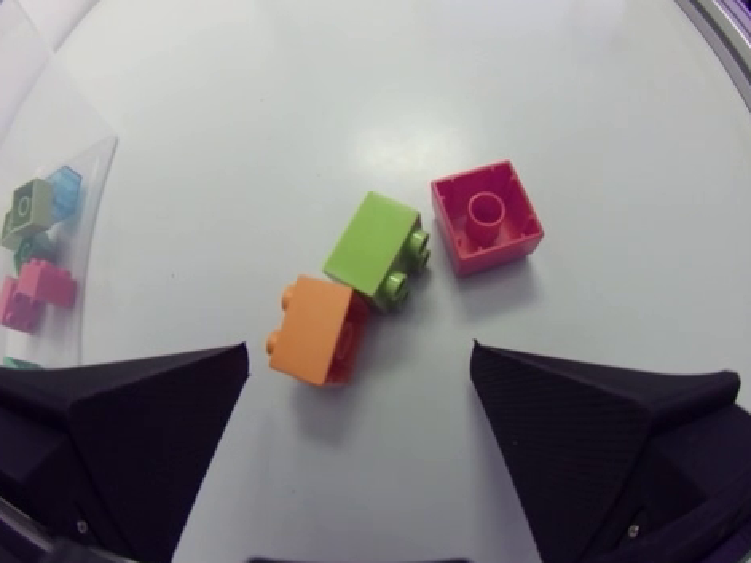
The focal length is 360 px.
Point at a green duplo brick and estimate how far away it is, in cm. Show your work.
Location: (381, 254)
Opposite edges: (359, 291), (409, 208)
Size in pixels = √((409 − 359)² + (291 − 208)²) = 97 px
Real size ≈ 3.1 cm
Depth = focal length × real size ÷ size in pixels = 360 × 3.1 ÷ 97 = 11.5 cm
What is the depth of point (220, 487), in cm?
12.5
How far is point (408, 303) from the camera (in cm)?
13.6
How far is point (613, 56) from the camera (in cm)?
15.4
